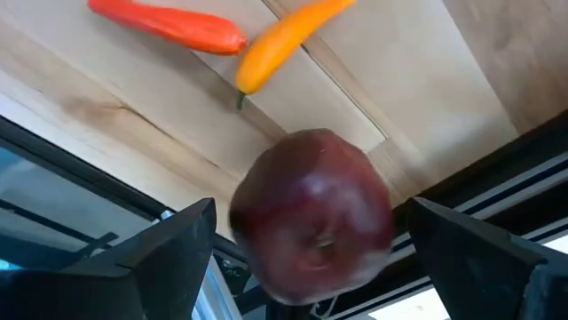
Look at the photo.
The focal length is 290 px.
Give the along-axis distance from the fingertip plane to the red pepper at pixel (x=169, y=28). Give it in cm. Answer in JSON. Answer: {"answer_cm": 2.4}
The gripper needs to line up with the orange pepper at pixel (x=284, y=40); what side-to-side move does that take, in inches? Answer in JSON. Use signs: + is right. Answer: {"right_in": -0.5}
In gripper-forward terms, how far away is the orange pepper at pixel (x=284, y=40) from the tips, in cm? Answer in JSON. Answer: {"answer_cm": 2.4}
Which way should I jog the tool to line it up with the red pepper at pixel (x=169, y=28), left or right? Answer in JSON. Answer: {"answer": "left"}
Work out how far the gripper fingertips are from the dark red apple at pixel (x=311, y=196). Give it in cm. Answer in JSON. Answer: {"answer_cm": 1.5}
